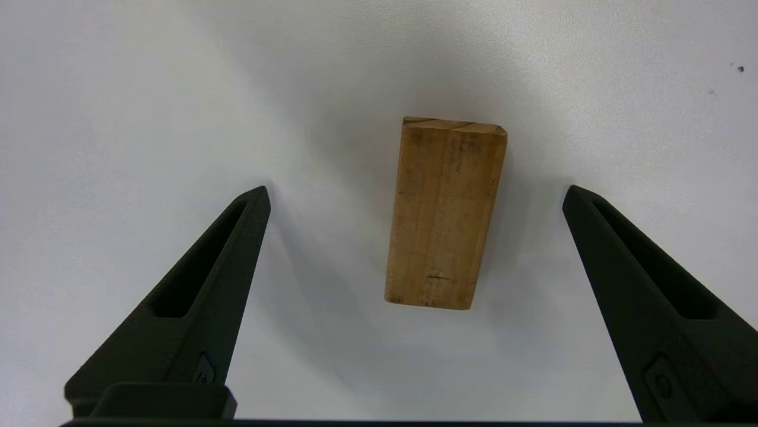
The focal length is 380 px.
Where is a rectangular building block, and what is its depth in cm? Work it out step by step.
Position in the image: (445, 213)
Edge pixels: (393, 208), (491, 219)
Apparent size = sqrt((491 - 393)^2 + (219 - 208)^2) = 99 px
Real size ≈ 2.9 cm
Depth = focal length * real size / apparent size = 380 * 2.9 / 99 = 11.1 cm
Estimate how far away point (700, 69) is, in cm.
11.2
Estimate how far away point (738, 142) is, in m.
0.120
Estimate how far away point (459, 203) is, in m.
0.111
